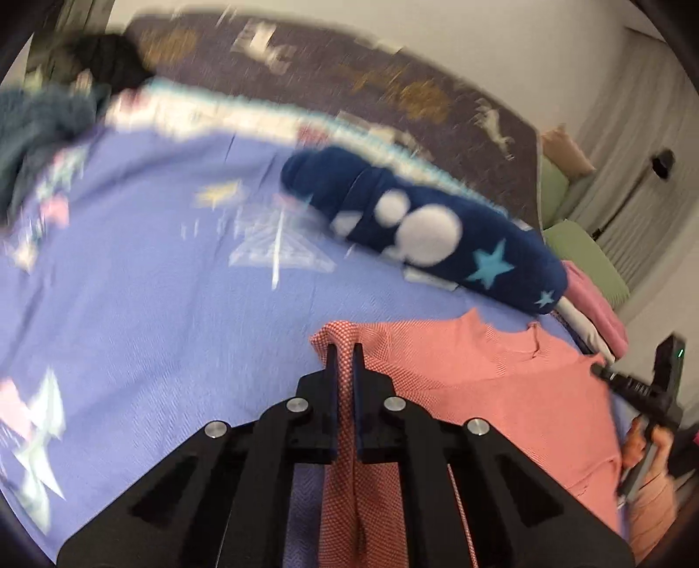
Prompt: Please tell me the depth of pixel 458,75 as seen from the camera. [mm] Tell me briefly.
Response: The z-distance from the camera to pixel 458,75 is 818 mm.

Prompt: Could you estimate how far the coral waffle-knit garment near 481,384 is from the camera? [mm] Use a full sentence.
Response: Seen from the camera, the coral waffle-knit garment near 481,384 lies at a depth of 170 mm.

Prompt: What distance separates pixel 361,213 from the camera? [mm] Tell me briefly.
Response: The camera's distance to pixel 361,213 comes out to 246 mm.

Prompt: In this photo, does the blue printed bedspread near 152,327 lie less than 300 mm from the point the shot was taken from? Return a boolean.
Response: True

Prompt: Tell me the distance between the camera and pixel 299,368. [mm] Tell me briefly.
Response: The photo places pixel 299,368 at a depth of 145 mm.

